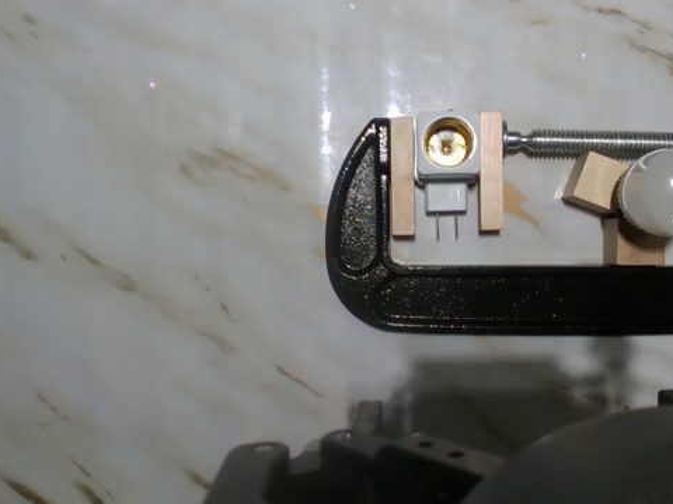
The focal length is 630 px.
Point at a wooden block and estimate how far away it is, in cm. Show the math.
Pixel: (597, 172)
Edges: (587, 209), (606, 157)
Apparent size = √((606 - 587)² + (209 - 157)²) = 55 px
Physical size ≈ 3.5 cm
Distance from the camera = focal length × physical size / apparent size = 630 × 3.5 / 55 = 40.1 cm
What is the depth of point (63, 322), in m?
0.43
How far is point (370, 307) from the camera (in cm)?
41.4
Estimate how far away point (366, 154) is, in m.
0.41
